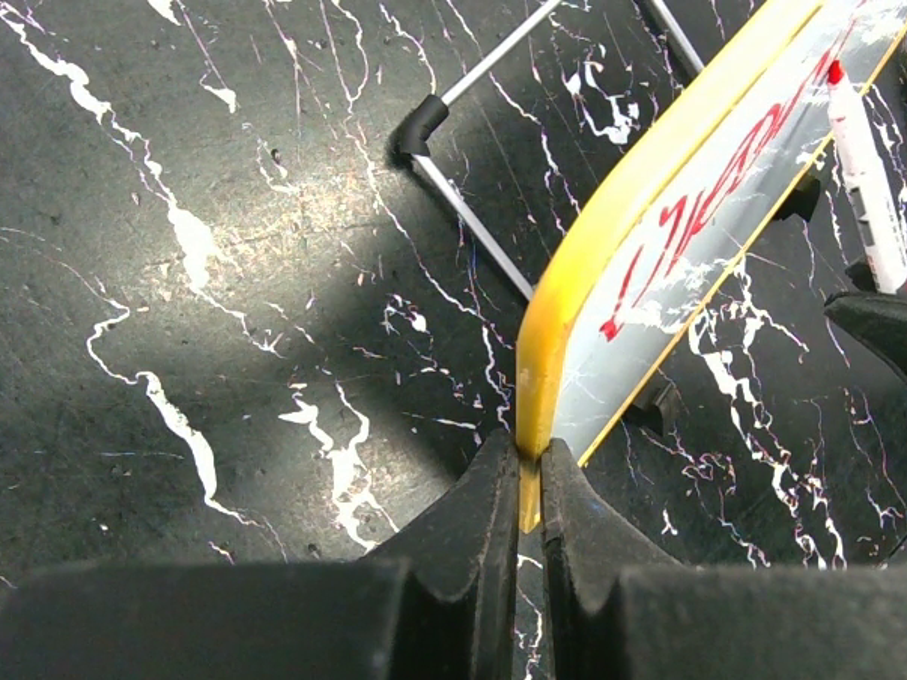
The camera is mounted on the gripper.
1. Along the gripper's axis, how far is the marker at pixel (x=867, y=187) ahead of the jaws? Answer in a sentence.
The approach depth from the fingertips to the marker at pixel (x=867, y=187) is about 6.6 cm.
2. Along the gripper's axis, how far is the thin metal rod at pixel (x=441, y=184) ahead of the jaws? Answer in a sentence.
The approach depth from the fingertips to the thin metal rod at pixel (x=441, y=184) is about 14.2 cm.
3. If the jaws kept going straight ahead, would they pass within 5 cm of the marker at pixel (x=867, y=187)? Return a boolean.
False
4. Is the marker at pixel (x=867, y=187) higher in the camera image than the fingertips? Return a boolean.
True.
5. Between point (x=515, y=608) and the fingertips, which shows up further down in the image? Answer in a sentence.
Point (x=515, y=608) is further down in the image.
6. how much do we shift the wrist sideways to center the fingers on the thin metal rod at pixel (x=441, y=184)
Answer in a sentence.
Taken left-right from the claw, the thin metal rod at pixel (x=441, y=184) is located 3.7 cm left.
